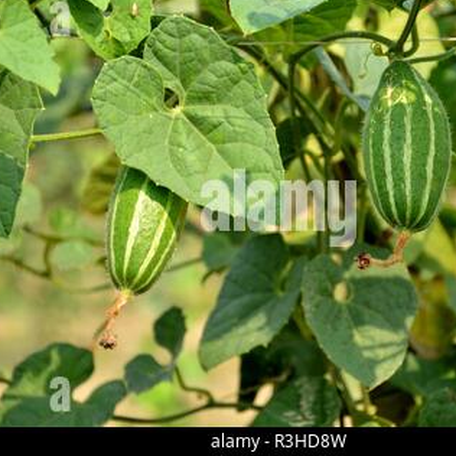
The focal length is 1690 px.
(1) Along whichever side is longest, how long is the striped green gourd seen at <406, 149>? [cm] Answer in JSON.
Solution: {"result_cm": 7.9}
(2) What's the small green leaf seen at <189, 116>'s width? [cm] Answer in JSON.
Solution: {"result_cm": 9.6}
(3) How wide must the gripper open to fit around the striped green gourd seen at <406, 149>? [cm] Answer in JSON.
Solution: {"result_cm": 4.1}
(4) How far back from the lens is the small green leaf seen at <189, 116>? [cm] Answer in JSON.
Solution: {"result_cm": 81.6}
(5) Give me the depth of the striped green gourd seen at <406, 149>. [cm] Answer in JSON.
Solution: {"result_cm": 77.8}
